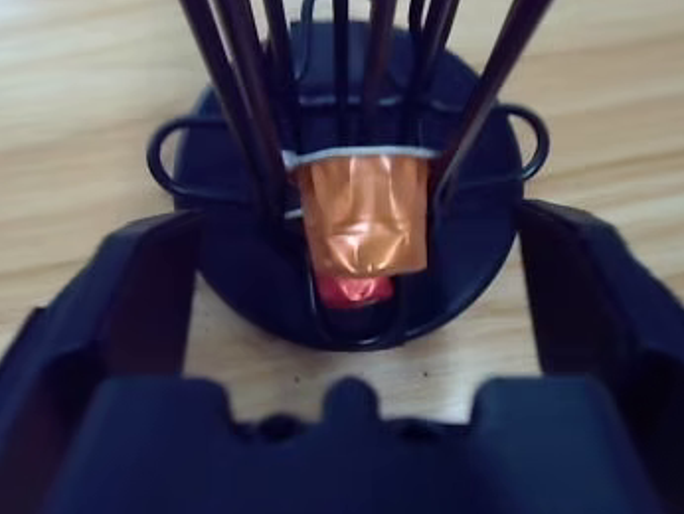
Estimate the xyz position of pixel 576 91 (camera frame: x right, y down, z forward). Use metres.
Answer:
(0.082, -0.058, 0.203)

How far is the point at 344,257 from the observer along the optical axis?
0.117 meters

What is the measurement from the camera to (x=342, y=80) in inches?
7.02

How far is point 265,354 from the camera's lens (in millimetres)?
181

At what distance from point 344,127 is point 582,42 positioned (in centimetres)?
9.6

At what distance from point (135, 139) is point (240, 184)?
1.68 inches

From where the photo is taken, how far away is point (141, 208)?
19.1cm

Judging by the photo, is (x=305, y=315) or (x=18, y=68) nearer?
(x=305, y=315)

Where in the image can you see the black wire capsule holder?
(352, 135)

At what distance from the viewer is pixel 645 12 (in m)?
0.210

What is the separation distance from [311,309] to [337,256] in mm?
59

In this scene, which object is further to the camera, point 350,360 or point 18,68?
point 18,68

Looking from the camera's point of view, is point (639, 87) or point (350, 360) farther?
point (639, 87)

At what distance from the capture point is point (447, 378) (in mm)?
180

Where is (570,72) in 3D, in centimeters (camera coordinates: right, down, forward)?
(8.0, -6.5, 20.4)

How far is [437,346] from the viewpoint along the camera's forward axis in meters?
0.182

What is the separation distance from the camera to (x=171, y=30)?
0.206 metres

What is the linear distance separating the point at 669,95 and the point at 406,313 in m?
0.124
